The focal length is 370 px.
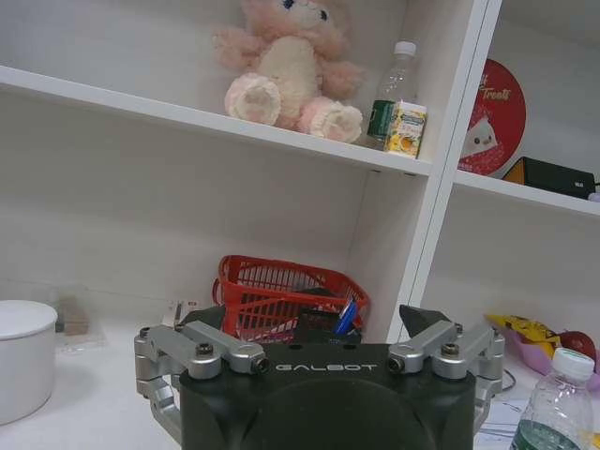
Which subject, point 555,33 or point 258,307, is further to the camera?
point 555,33

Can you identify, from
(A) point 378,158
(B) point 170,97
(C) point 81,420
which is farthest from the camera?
(B) point 170,97

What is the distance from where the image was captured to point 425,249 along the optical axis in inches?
20.40

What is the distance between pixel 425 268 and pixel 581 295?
0.618m

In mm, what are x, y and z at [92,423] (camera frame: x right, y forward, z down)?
(-212, 379, 205)

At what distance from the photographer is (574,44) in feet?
2.448

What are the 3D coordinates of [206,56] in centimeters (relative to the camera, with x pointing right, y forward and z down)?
(-15.7, 64.6, -30.3)

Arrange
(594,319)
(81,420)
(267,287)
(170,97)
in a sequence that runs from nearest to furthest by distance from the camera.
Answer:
(81,420), (170,97), (267,287), (594,319)

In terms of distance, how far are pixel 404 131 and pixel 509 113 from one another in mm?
290

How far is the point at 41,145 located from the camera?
633 millimetres

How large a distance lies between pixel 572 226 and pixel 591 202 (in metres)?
0.335

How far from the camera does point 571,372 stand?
352mm

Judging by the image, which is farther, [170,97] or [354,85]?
[170,97]

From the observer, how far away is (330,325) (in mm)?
528

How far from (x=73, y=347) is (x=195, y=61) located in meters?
0.498

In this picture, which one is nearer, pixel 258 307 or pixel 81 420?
pixel 81 420

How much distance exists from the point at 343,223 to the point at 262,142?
0.300 meters

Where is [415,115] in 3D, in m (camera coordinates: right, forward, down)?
(0.173, 0.525, -0.160)

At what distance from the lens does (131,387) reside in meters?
0.448

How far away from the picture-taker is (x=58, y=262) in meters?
0.674

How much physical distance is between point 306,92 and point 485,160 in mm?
371

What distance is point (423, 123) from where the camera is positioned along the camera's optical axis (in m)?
0.528

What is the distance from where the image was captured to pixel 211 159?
68.3cm
